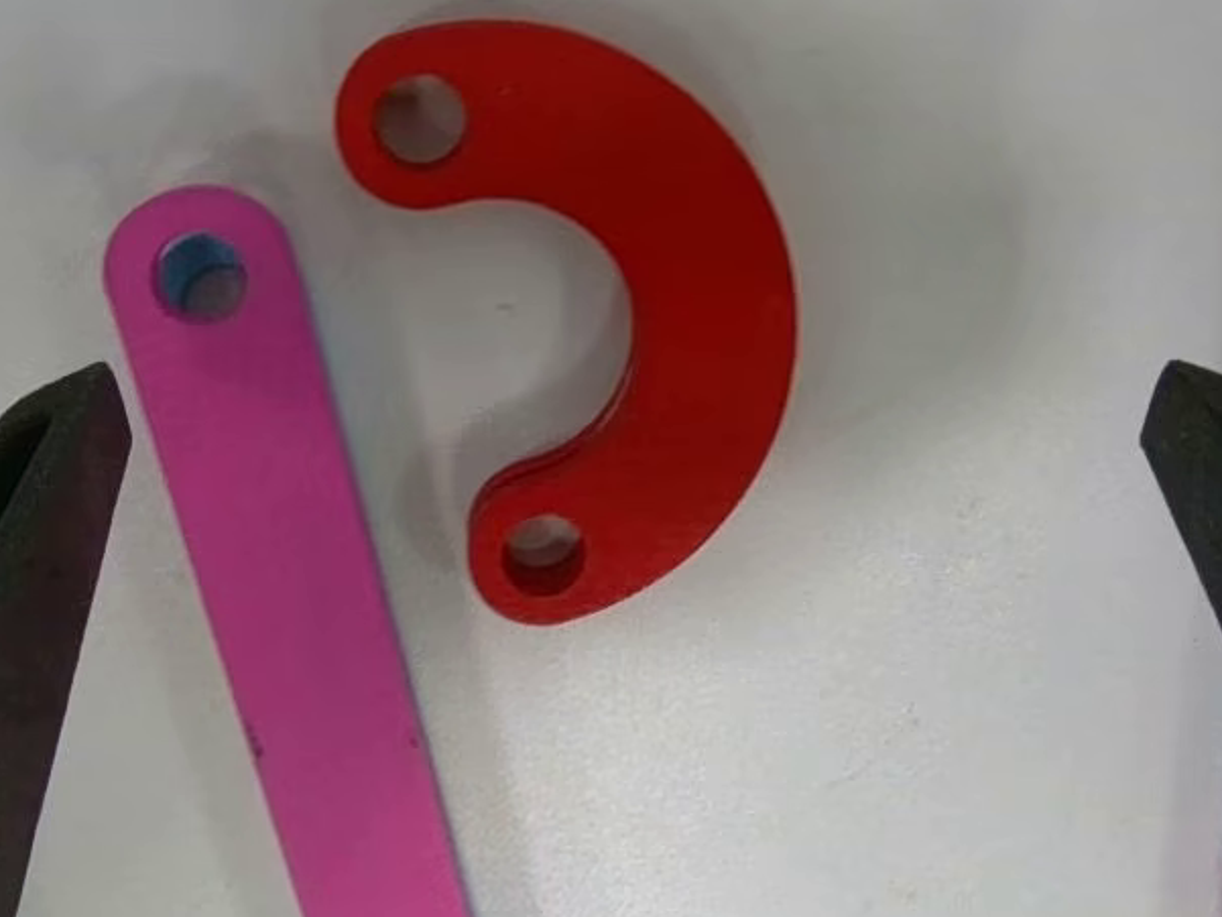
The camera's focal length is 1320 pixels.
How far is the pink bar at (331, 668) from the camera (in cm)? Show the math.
Actual size ≈ 2.0 cm
Edge pixels: (233, 697), (401, 649)
Size in the image = √((401 − 233)² + (697 − 649)²) = 175 px
Depth = focal length × actual size / size in the image = 1320 × 2.0 / 175 = 15.1 cm
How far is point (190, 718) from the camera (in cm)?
16.3
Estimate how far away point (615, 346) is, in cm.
15.4
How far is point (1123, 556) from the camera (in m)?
0.170
